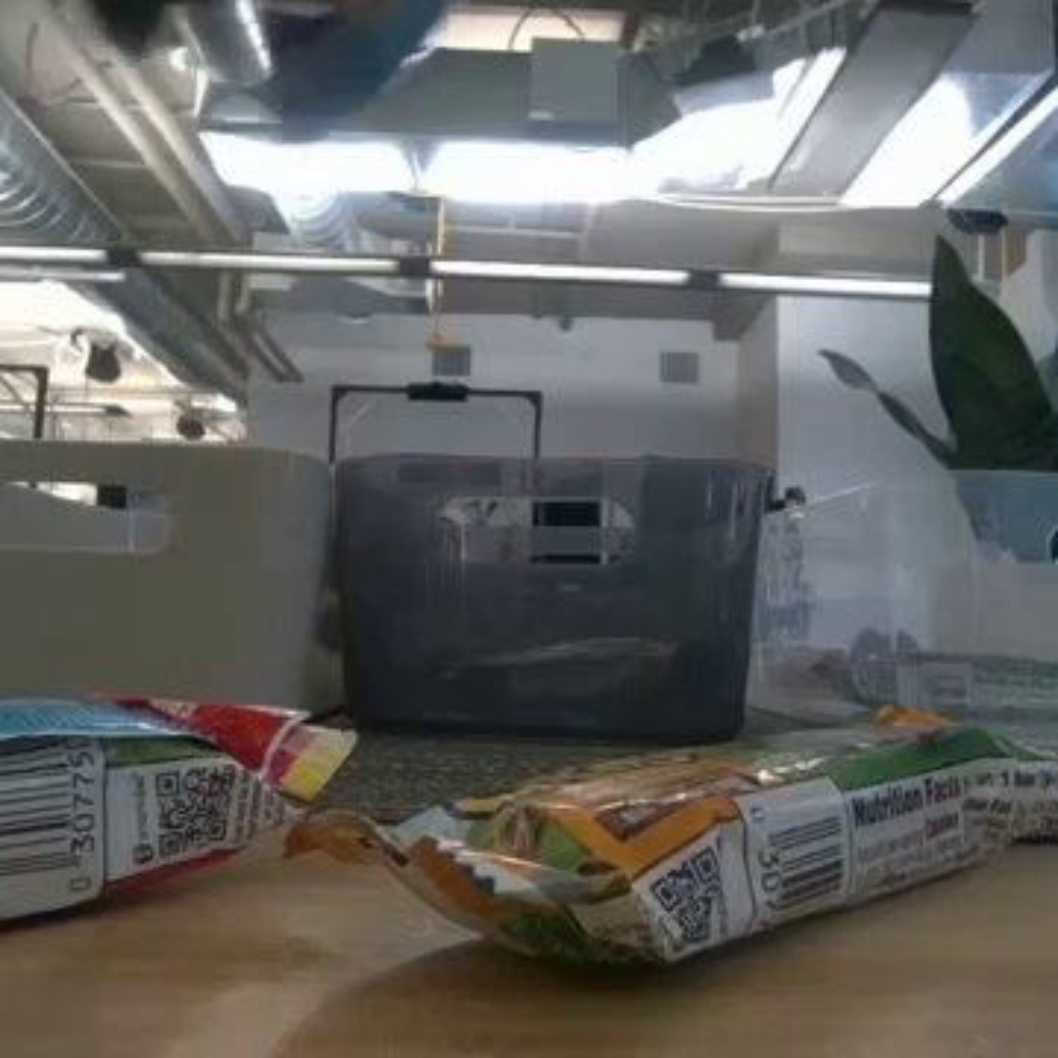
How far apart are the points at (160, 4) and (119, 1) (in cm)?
3.4
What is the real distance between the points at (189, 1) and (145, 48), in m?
0.02
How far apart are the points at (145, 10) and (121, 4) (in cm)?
0.6
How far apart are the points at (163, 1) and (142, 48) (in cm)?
1.8
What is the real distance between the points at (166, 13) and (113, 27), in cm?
1.9
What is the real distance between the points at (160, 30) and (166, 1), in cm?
1.9
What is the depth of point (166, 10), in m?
0.28
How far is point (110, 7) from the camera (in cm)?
24.8
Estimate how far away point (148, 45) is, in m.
0.26
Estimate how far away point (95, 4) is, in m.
0.25
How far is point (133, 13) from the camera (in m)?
0.25
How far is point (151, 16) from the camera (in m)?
0.25
